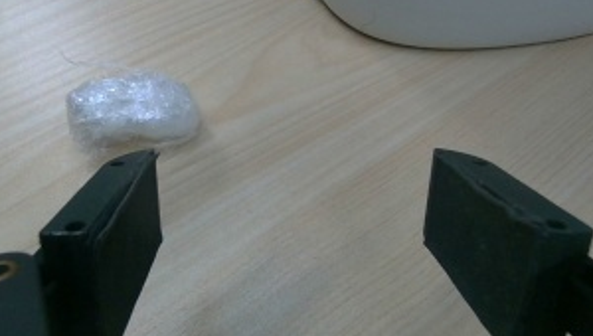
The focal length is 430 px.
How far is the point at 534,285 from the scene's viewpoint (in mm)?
71

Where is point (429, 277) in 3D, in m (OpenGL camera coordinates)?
(0.042, -0.035, -0.142)

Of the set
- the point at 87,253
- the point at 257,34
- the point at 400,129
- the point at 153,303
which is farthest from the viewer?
the point at 257,34

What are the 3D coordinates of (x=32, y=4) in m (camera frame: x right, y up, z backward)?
(-0.138, 0.085, -0.209)

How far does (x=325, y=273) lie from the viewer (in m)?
0.140

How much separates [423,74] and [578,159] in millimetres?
68

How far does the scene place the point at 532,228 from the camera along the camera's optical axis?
0.070m

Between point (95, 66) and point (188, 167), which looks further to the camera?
point (95, 66)

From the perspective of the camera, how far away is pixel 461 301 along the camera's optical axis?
139 mm

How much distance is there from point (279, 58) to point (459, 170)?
127mm

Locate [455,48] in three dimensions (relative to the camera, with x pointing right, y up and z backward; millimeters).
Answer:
(75, 57, -207)

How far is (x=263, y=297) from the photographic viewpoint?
0.134 m

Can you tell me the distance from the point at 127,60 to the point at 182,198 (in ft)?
0.265

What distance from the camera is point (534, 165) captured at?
0.171 meters

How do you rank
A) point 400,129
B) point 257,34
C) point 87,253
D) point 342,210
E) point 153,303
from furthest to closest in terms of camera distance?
1. point 257,34
2. point 400,129
3. point 342,210
4. point 153,303
5. point 87,253

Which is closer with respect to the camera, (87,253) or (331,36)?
(87,253)

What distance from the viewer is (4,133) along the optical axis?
16.2 cm

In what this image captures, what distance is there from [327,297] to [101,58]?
0.145 m

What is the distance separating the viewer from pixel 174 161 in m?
0.161

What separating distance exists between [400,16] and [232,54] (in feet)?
0.258

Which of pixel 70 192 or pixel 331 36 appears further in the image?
pixel 331 36

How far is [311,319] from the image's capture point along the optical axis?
0.132 m

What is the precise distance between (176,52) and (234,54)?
2.7 cm
